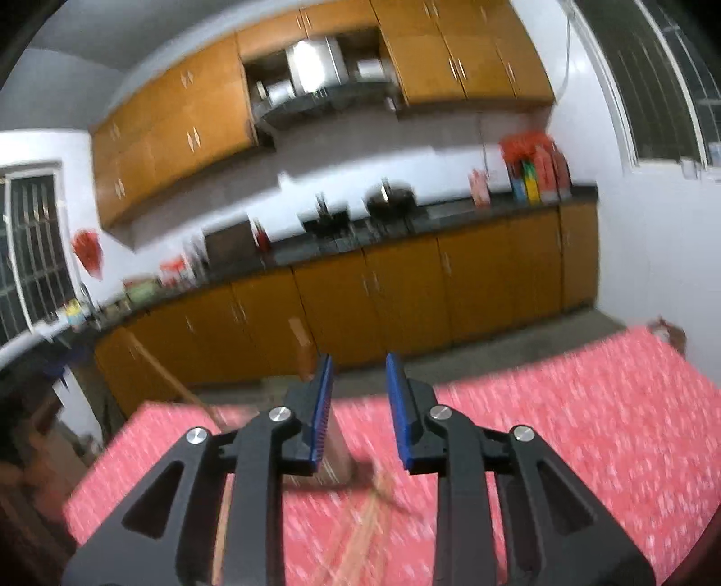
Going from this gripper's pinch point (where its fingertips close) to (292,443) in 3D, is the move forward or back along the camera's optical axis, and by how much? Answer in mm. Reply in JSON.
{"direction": "back", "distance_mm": 58}

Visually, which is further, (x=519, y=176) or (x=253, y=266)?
(x=519, y=176)

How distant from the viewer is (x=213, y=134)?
1.340 meters

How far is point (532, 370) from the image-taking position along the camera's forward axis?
0.405 m

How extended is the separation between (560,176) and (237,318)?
7.432ft

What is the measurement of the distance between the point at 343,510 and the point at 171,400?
1.880 metres

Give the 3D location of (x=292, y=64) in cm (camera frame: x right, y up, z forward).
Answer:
(-42.1, 143.9, 125.7)

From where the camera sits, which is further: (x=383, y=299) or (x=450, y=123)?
(x=450, y=123)

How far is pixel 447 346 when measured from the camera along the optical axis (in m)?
1.546

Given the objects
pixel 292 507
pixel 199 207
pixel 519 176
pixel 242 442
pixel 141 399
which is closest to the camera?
pixel 242 442

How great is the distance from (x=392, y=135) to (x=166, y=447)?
2002 mm

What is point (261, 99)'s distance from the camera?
1.508 meters

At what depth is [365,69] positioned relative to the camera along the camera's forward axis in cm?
151.9

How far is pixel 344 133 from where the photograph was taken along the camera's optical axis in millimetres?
1688

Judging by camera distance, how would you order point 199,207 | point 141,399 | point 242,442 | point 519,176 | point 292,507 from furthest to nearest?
1. point 199,207
2. point 519,176
3. point 141,399
4. point 292,507
5. point 242,442

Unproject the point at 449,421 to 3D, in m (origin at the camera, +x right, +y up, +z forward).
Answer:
(0.026, -0.037, 0.072)

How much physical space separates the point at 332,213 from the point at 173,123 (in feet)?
4.414

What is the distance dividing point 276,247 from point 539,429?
6.122ft

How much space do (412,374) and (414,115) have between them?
5.424 ft

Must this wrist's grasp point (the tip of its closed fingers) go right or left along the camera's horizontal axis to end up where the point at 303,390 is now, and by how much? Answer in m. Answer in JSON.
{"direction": "left", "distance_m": 0.021}

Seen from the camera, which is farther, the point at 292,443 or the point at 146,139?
the point at 146,139

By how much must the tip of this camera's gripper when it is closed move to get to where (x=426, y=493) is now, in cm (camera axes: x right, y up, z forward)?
(7.9, -20.0, 12.9)

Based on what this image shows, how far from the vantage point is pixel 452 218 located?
56.33 inches

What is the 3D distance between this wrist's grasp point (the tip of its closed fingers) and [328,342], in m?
1.431

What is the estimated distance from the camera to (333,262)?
4.546 feet

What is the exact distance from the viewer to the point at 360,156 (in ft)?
5.694

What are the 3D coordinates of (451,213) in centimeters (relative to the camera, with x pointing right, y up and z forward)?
(57.7, 50.6, 162.6)
